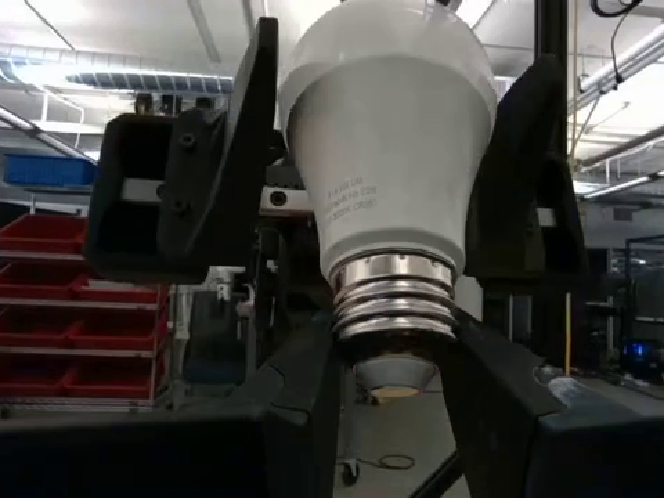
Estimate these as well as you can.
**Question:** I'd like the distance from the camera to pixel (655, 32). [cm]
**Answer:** 290.4 cm

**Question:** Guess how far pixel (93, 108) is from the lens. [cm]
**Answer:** 457.4 cm

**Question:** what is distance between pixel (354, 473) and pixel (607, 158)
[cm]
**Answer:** 429.2 cm

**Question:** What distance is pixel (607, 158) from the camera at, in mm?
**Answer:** 4756 mm

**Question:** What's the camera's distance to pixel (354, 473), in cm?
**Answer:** 265.9 cm

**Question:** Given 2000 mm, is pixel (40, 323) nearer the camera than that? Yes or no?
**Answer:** no

